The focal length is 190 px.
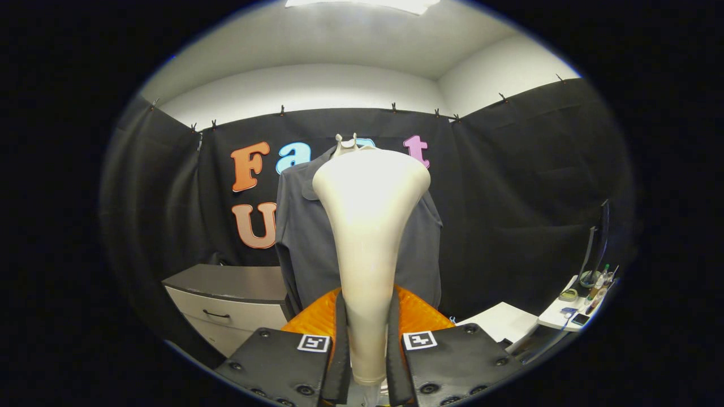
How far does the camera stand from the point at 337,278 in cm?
44.7

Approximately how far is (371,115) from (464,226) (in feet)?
3.84

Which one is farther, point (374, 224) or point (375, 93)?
point (375, 93)

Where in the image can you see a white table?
(503, 322)

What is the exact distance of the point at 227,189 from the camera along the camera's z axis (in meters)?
0.97

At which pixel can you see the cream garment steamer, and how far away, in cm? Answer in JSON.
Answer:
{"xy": [367, 226], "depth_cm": 11.9}

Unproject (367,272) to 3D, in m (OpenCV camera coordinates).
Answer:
(0.001, 0.046, 0.113)

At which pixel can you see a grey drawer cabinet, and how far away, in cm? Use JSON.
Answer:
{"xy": [237, 299], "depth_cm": 36.1}

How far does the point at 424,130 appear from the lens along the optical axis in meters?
1.25

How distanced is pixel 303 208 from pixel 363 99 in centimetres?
128.3

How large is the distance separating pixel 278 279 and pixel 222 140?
3.962 ft

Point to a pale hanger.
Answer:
(346, 143)

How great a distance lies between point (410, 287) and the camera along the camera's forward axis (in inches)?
18.49

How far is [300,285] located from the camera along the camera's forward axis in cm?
41.4

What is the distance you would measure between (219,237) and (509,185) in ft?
6.51

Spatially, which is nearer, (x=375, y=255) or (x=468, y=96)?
(x=375, y=255)

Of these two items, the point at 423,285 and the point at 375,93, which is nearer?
the point at 423,285

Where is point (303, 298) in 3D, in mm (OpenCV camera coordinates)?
(-163, 258, 409)

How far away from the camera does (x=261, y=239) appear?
1032mm

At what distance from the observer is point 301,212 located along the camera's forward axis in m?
0.45

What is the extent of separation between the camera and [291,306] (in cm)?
42.5

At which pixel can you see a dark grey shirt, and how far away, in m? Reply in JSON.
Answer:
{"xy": [299, 226], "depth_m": 0.441}
